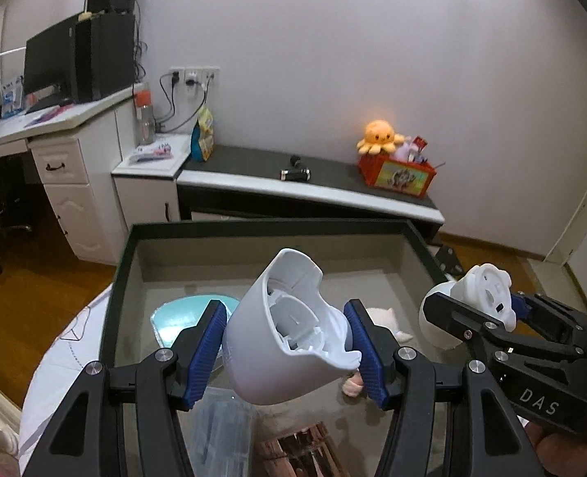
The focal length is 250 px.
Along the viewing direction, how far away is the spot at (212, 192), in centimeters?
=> 92.0 centimeters
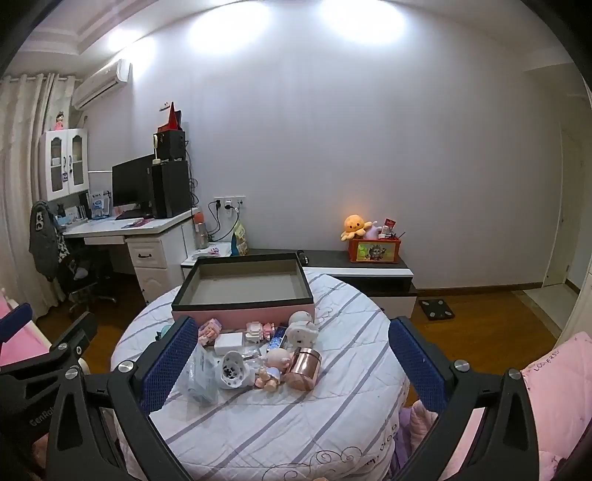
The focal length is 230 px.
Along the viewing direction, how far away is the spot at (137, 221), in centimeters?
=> 130.0 centimeters
